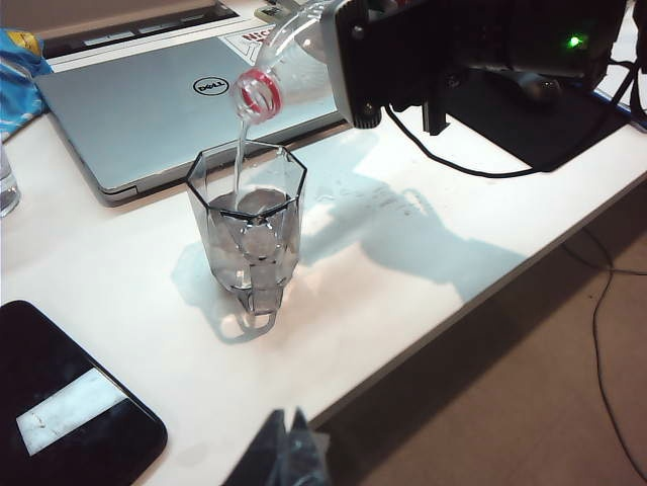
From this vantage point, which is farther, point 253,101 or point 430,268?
point 430,268

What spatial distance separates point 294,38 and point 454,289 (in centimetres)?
23.1

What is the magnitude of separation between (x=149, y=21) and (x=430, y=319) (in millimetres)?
604

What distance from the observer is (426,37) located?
0.284 metres

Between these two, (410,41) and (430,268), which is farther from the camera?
(430,268)

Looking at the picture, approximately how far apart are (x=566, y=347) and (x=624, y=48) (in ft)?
2.761

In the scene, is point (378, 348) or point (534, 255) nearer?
point (378, 348)

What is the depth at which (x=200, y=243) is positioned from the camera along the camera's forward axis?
1.304ft

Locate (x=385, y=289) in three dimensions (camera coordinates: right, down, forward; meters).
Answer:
(0.045, 0.037, 0.381)

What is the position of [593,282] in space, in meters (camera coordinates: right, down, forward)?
(0.820, 0.121, 1.447)

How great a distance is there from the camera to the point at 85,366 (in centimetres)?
30.5

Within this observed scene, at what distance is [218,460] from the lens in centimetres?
28.4

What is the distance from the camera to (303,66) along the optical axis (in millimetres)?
293

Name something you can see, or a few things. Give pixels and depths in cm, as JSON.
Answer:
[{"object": "closed Dell laptop", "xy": [153, 101], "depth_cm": 49.7}]

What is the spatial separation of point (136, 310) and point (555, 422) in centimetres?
111.6

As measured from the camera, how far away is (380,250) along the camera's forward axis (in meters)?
0.409

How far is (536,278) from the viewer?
1.437 metres

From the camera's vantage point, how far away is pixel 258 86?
0.948 ft
